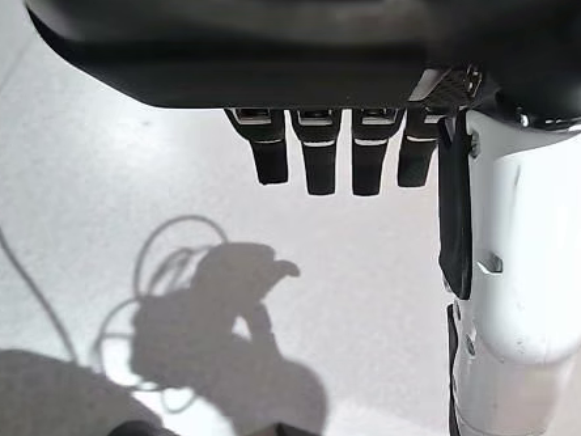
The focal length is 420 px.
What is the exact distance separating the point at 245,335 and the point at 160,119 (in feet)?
0.915

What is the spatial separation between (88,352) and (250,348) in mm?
164

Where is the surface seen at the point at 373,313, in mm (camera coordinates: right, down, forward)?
(106, 123, 534)

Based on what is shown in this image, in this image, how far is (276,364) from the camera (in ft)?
1.633

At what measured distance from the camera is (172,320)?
490mm

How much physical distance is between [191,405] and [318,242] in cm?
23.0

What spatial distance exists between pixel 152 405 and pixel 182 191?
9.26 inches

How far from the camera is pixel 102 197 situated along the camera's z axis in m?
0.510

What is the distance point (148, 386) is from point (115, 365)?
0.040 m

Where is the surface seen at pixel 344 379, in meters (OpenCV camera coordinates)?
(0.065, 0.195, 0.508)

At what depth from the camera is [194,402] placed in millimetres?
472

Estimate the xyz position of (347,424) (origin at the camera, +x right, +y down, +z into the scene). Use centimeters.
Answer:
(6.7, 24.4, 49.5)

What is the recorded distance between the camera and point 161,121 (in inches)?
21.33

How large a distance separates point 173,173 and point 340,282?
0.796ft

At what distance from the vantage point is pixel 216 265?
0.514 metres

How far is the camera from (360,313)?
0.531 meters

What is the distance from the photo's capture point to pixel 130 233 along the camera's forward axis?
19.89 inches

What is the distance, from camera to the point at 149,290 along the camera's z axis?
19.45 inches
